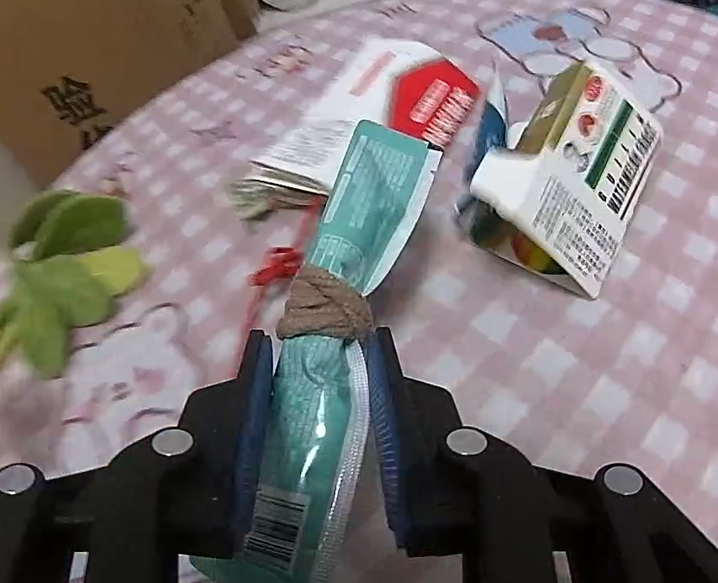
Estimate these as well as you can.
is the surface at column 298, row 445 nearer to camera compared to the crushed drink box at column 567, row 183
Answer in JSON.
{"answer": true}
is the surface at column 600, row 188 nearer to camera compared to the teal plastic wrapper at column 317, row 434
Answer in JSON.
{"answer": false}
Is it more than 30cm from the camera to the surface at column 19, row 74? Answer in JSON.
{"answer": true}
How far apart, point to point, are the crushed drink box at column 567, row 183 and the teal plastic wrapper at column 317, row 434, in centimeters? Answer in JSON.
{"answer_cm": 11.2}
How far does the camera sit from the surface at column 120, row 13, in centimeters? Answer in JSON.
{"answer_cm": 66.6}
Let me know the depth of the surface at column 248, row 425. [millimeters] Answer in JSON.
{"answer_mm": 91}
